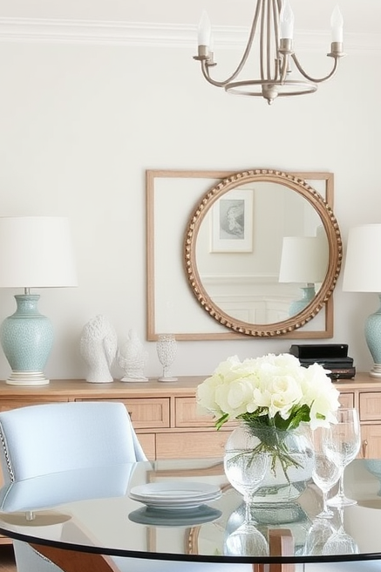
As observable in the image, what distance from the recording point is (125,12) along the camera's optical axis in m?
5.52

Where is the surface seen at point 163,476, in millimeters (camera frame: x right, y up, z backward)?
(-74, -510, -3238)

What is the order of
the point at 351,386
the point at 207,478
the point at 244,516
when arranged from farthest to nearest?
1. the point at 351,386
2. the point at 207,478
3. the point at 244,516

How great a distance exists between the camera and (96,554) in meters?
2.47

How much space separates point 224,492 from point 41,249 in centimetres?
253

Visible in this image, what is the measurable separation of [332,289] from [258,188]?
61 centimetres

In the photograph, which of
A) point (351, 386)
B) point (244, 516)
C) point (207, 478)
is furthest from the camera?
point (351, 386)

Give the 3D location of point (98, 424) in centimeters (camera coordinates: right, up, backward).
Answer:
(-28, -43, -376)

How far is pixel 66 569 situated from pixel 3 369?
3.12m

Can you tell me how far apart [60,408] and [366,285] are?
89.8 inches

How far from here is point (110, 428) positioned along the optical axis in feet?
12.4

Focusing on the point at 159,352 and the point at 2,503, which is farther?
the point at 159,352

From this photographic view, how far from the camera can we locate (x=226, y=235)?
5925 mm

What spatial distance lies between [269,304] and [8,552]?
1.72 m

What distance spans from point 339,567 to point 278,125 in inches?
127

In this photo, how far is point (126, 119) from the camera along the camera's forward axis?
587cm

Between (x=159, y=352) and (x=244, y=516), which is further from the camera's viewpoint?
(x=159, y=352)

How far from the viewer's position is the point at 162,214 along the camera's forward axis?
5.88 metres

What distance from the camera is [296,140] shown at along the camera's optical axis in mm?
6065

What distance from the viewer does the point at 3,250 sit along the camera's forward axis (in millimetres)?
5317

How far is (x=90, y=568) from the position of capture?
2714 millimetres

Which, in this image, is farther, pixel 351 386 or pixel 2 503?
pixel 351 386

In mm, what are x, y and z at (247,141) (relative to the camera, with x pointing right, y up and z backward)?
(277, 695, -6000)
